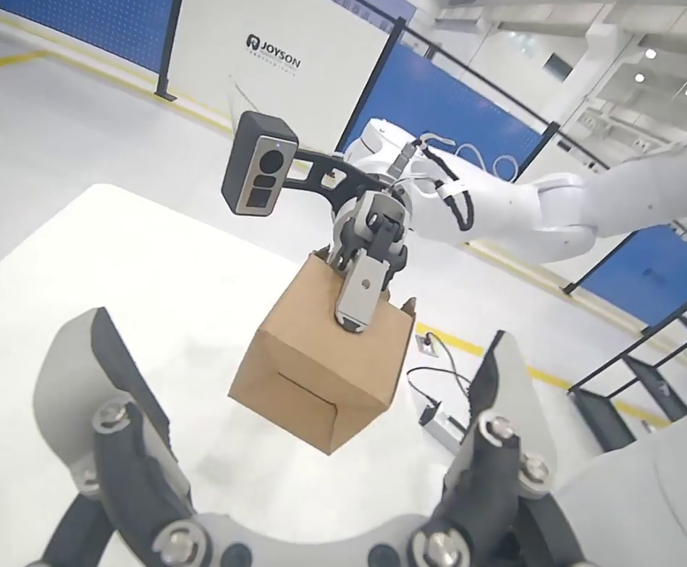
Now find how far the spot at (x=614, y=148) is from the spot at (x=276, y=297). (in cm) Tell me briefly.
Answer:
574 centimetres or so.
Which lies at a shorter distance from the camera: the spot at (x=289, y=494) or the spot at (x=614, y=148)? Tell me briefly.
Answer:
The spot at (x=289, y=494), I think.
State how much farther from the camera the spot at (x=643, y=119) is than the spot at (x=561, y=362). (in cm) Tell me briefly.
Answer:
About 209 centimetres further away.
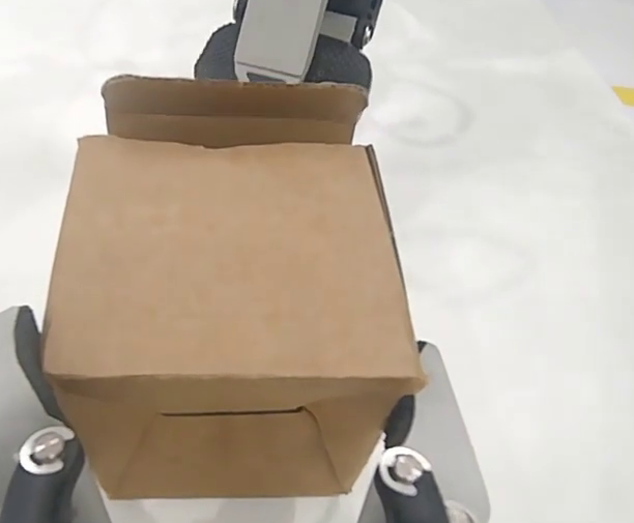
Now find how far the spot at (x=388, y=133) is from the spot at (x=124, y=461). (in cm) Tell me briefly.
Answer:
25 centimetres or so.
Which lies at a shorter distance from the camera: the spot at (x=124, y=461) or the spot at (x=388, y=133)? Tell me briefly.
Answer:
The spot at (x=124, y=461), I think.
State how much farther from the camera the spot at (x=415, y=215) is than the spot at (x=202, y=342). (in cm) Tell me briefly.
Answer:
About 17 centimetres further away.
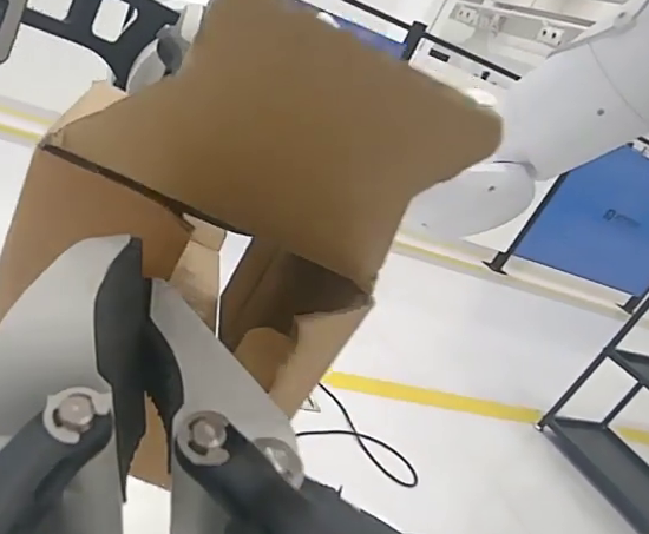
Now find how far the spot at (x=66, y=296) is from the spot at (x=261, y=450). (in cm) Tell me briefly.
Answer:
4 centimetres or so.
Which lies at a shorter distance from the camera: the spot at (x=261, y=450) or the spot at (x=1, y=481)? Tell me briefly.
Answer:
The spot at (x=1, y=481), I think.
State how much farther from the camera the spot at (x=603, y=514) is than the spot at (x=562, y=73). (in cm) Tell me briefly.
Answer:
About 163 centimetres further away.
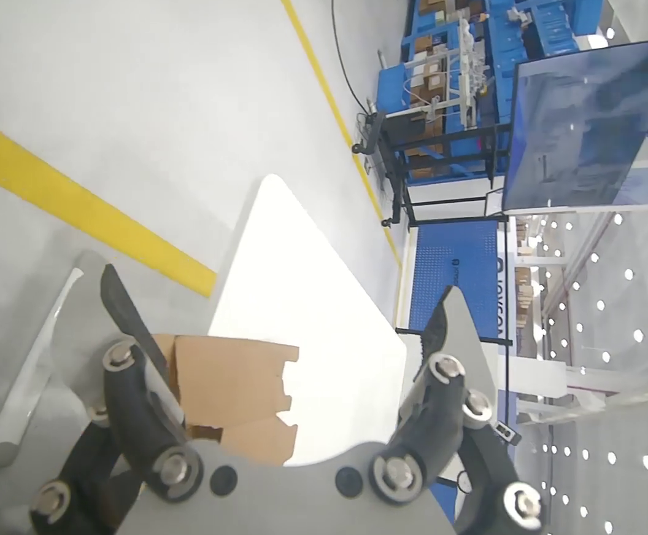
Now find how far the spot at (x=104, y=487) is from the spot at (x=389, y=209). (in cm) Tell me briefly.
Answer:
343 centimetres or so.
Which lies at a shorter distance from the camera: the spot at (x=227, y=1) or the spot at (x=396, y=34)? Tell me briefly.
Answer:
The spot at (x=227, y=1), I think.
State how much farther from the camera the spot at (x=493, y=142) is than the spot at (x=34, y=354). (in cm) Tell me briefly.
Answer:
About 180 centimetres further away.
